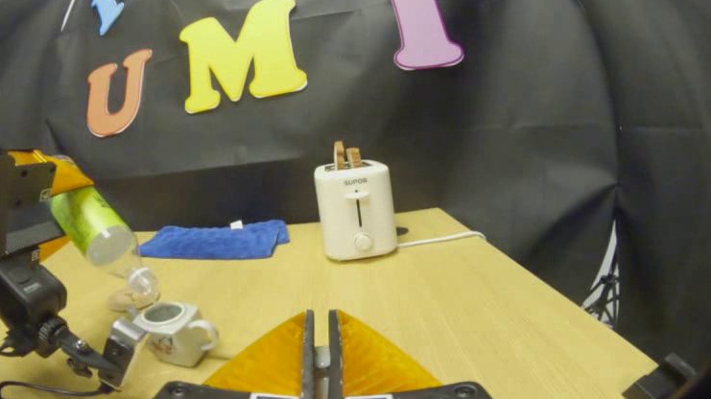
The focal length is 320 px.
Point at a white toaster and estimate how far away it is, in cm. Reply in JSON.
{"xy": [350, 185], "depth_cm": 48.6}
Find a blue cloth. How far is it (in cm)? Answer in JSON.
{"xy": [180, 243], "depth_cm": 66.5}
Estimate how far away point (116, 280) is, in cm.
48.5
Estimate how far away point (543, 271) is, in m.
0.627
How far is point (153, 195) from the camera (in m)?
0.871
